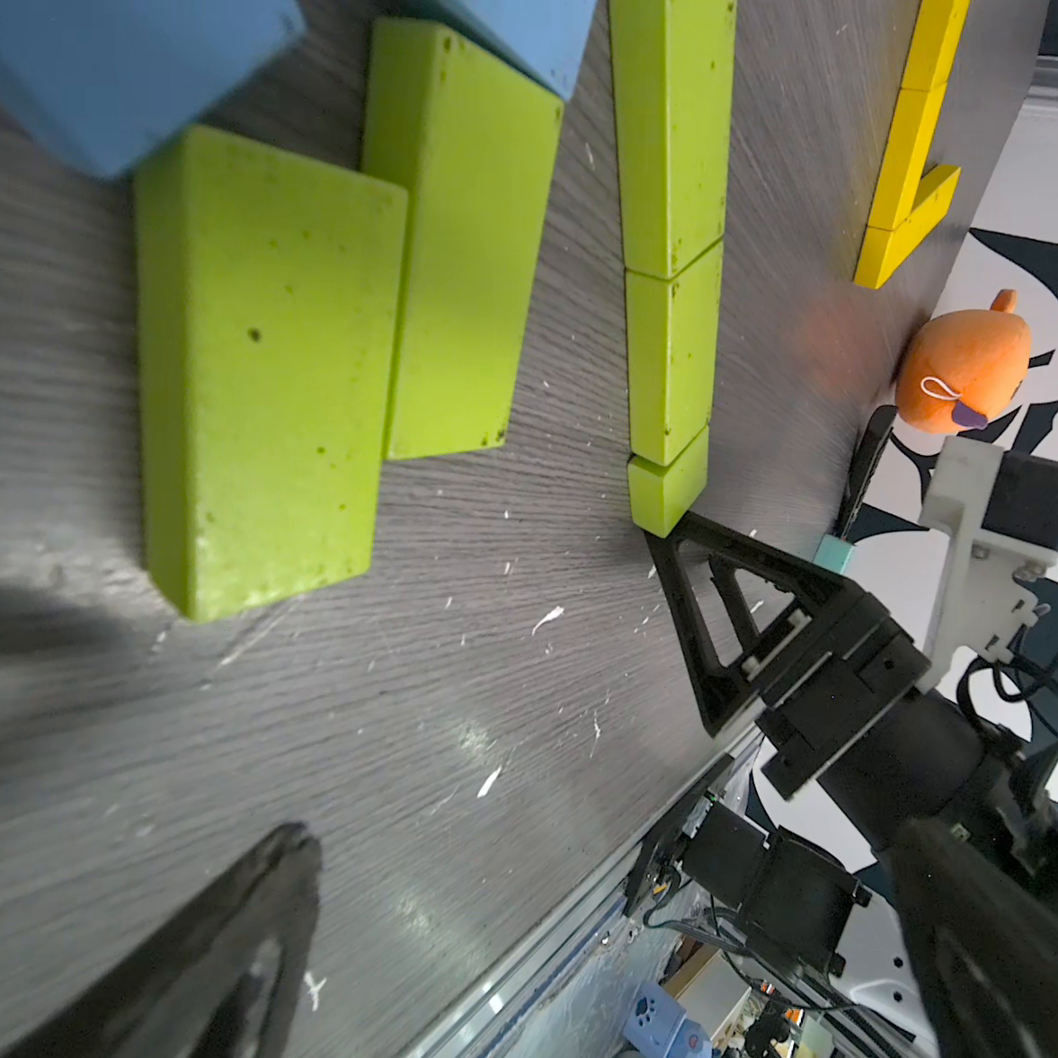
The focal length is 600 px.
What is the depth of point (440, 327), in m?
0.105
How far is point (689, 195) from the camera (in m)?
0.145
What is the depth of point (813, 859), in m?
0.465
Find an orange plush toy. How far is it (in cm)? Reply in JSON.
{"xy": [960, 372], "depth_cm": 53.9}
